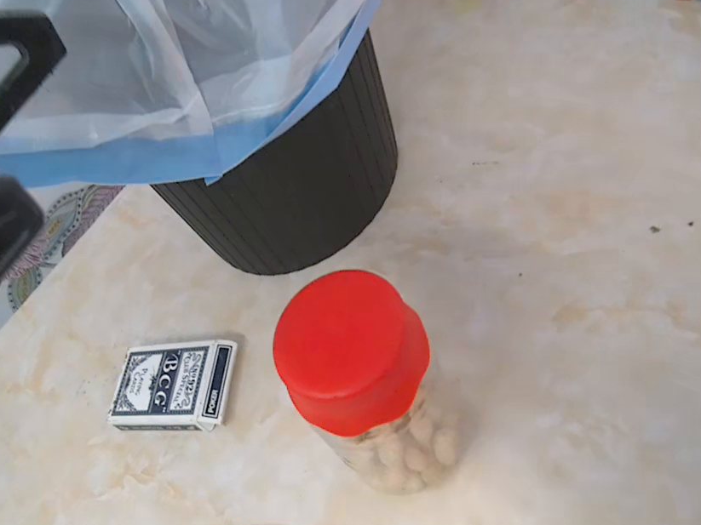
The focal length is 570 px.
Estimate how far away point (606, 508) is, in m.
0.29
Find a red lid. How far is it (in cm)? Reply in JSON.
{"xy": [351, 338], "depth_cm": 25.8}
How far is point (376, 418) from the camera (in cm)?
25.5
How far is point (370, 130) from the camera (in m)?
0.41
